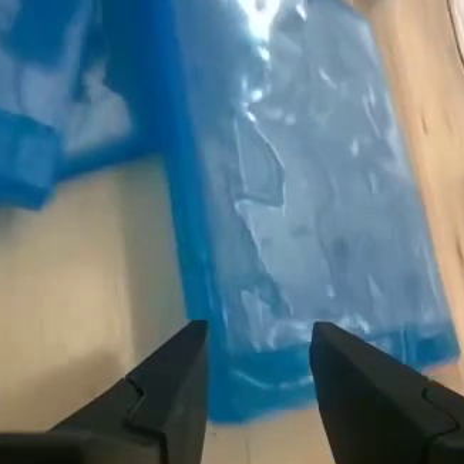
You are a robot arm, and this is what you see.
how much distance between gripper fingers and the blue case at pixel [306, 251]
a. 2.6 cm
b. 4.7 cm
b. 4.7 cm
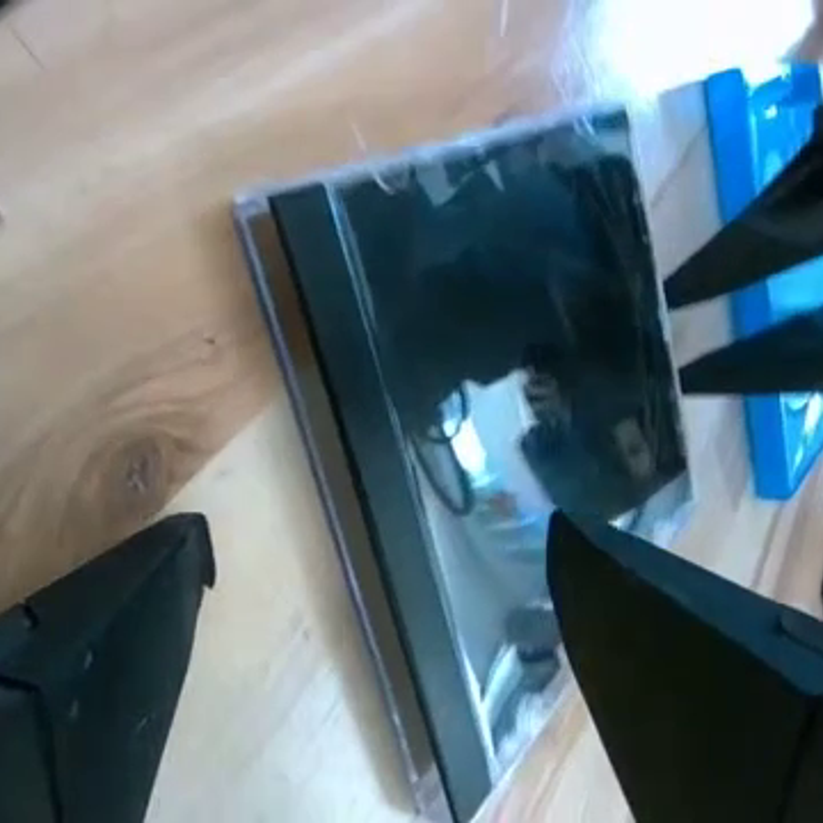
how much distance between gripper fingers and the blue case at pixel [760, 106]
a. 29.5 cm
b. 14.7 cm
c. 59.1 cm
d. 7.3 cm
a. 29.5 cm
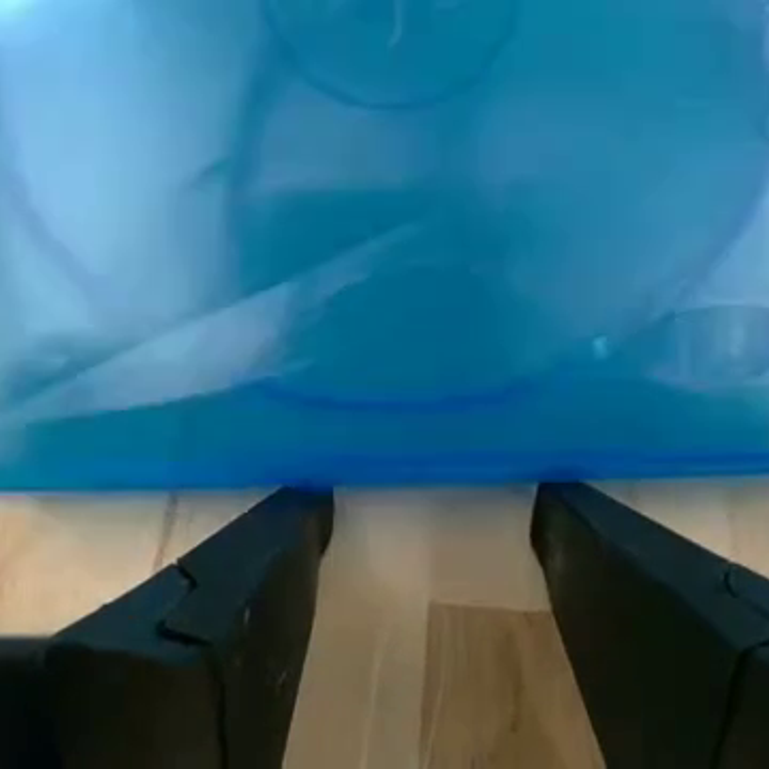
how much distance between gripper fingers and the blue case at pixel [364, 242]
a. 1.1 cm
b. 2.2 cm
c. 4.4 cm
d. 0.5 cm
c. 4.4 cm
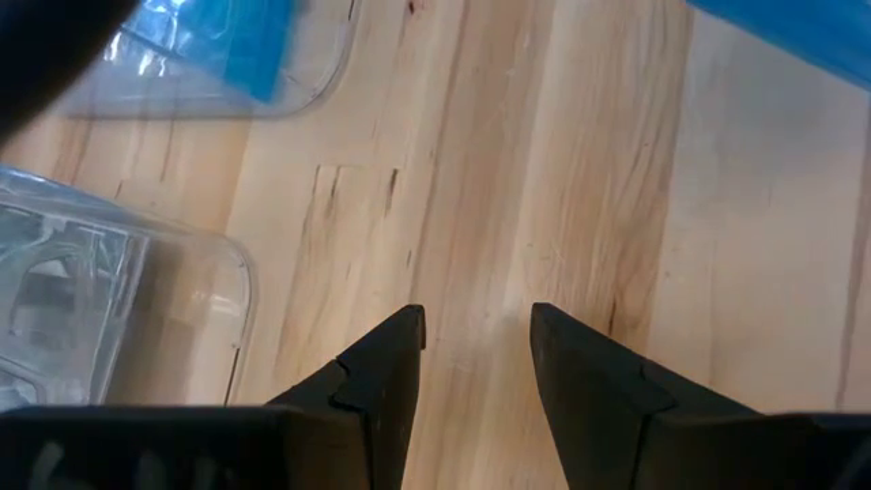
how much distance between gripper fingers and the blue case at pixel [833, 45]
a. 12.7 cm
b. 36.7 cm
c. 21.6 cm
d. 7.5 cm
a. 12.7 cm
